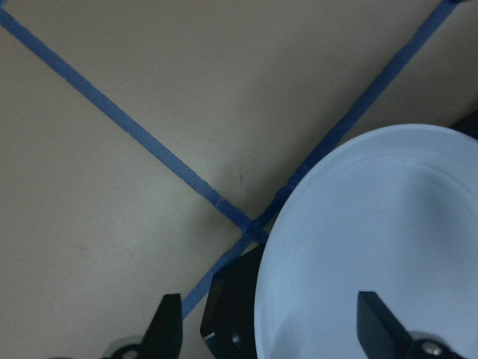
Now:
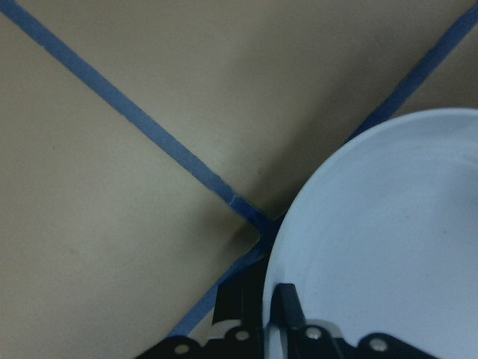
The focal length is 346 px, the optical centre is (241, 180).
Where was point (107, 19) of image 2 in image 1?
[115, 55]
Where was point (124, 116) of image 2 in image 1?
[128, 133]
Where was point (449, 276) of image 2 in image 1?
[400, 263]
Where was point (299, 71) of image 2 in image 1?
[271, 95]
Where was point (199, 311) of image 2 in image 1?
[191, 300]
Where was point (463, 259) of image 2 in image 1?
[411, 249]
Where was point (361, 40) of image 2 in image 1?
[321, 70]
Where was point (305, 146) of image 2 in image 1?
[278, 156]
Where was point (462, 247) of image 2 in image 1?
[409, 238]
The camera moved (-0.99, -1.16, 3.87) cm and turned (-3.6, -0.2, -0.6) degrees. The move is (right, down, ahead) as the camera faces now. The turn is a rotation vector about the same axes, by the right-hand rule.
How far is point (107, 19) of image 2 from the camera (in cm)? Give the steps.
Same point in image 1: (115, 55)
Lens distortion: small
With the camera's turn undone = (115, 55) rotated by (3.6, 0.2, 0.6) degrees = (115, 29)
Disparity in y = 29 - 19 = 10 px
Pixels from centre = 29 - 180 = -151 px
Depth = (focal length * move down - pixels from centre * move ahead) / disparity = (346 * (-1.16) - (-151) * 3.87) / 10 = (-401.36 - (-584.37)) / 10 = 183.01 / 10 = 18.3 cm
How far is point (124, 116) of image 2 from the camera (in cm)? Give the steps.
Same point in image 1: (128, 133)
Lens distortion: small
With the camera's turn undone = (128, 133) rotated by (3.6, 0.2, 0.6) degrees = (129, 110)
Disparity in y = 110 - 116 = -6 px, too small to triangulate
Depth ≈ 19.6 cm
